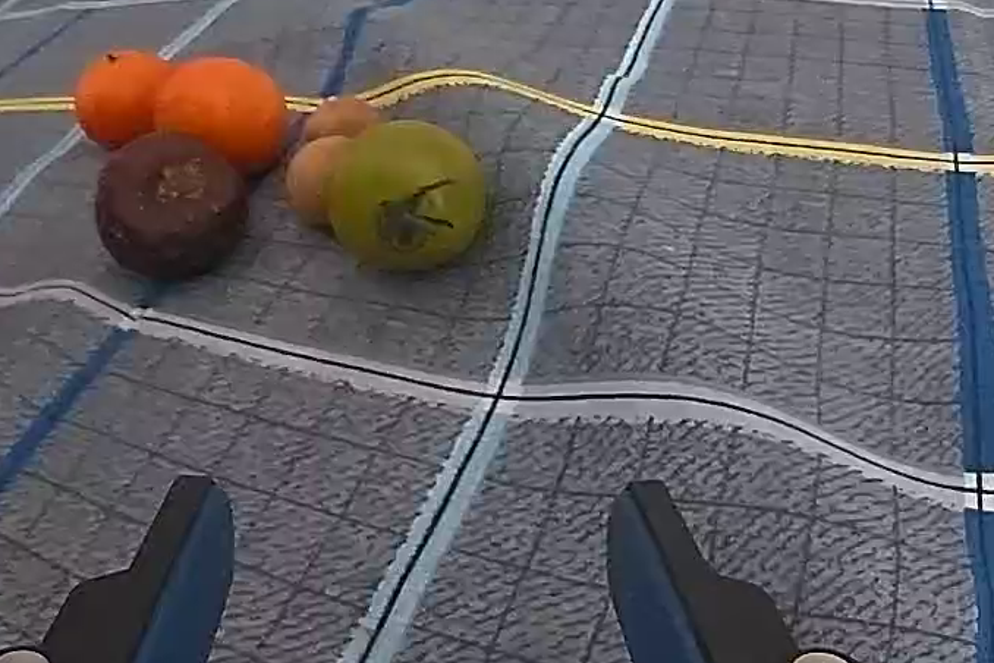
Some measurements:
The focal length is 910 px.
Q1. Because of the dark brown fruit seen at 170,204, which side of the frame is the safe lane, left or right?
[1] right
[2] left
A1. 1

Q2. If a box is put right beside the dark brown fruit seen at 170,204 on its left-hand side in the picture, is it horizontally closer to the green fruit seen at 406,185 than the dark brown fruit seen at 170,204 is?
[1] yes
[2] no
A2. 2

